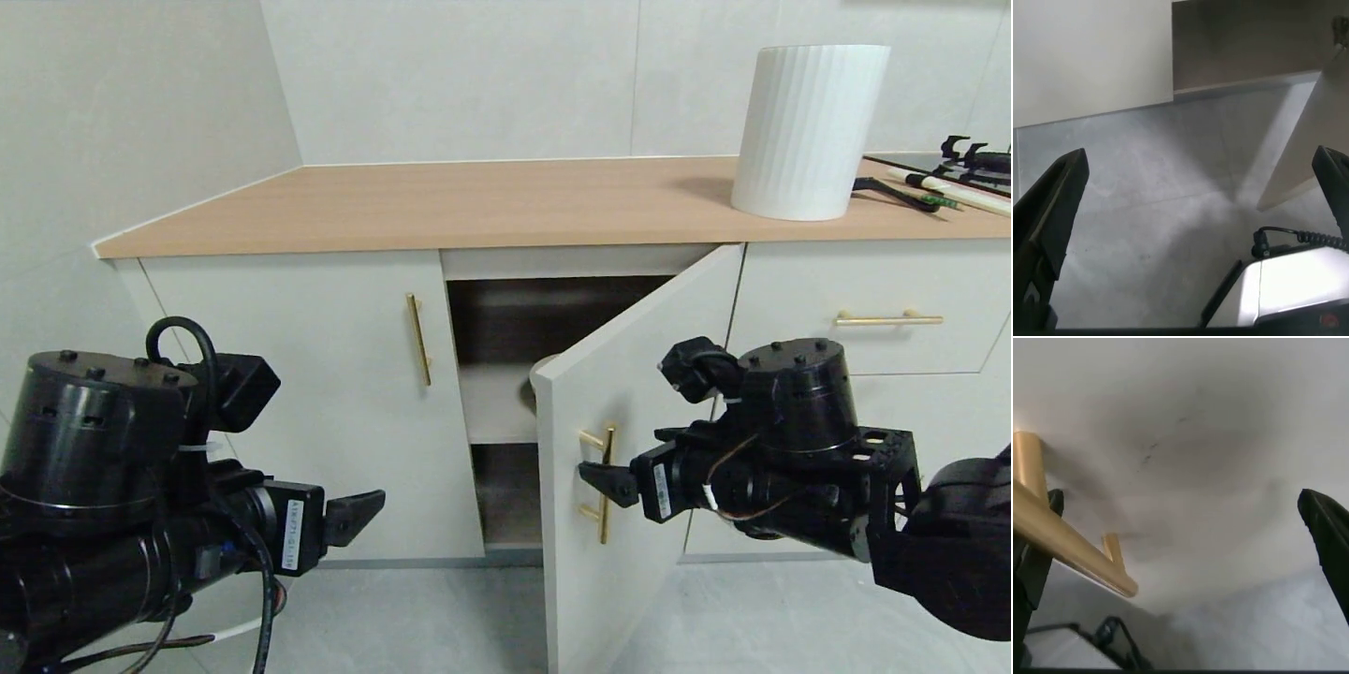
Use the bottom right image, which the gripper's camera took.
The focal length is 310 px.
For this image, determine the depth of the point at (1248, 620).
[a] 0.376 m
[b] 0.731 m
[b] 0.731 m
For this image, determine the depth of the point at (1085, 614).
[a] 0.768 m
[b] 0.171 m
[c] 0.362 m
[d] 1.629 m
[a] 0.768 m
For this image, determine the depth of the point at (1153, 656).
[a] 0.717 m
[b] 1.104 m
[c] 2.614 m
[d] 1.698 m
[a] 0.717 m
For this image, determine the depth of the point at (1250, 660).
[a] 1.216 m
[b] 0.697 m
[b] 0.697 m
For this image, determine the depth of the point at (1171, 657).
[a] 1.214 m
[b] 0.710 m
[b] 0.710 m
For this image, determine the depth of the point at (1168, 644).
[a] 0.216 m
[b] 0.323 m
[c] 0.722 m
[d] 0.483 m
[c] 0.722 m
